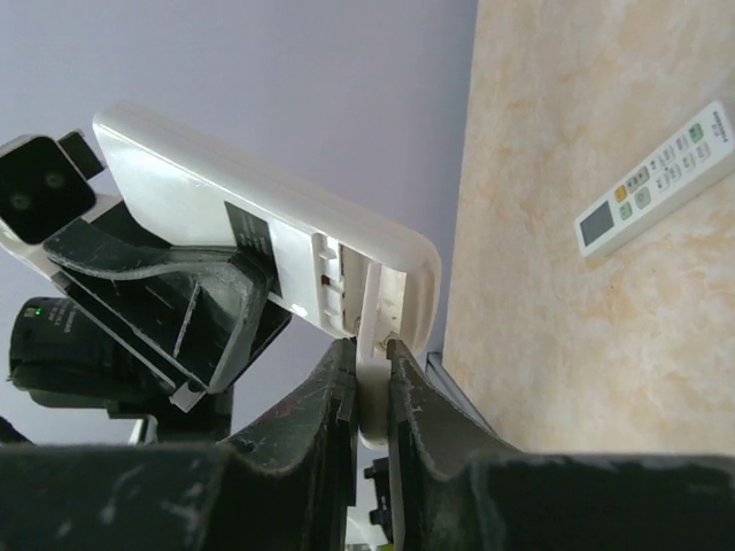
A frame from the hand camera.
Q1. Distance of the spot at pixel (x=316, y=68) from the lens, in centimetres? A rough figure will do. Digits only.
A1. 70

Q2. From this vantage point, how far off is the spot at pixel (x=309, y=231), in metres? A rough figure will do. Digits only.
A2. 0.14

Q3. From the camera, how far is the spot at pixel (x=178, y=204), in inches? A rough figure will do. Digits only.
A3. 7

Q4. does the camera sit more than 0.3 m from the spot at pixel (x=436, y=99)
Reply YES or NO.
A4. YES

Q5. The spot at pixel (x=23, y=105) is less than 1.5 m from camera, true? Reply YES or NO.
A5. YES

